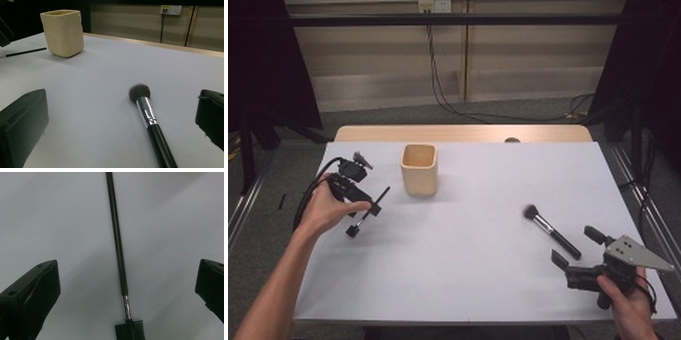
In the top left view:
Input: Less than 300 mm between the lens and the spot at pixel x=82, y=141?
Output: Yes
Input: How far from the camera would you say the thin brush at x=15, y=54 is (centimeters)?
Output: 44.6
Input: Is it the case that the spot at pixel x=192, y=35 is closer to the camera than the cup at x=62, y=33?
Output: No
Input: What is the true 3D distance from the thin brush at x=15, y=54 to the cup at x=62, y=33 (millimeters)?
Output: 192
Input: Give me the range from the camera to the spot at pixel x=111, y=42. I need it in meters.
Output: 0.500
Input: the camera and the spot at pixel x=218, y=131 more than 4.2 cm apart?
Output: Yes
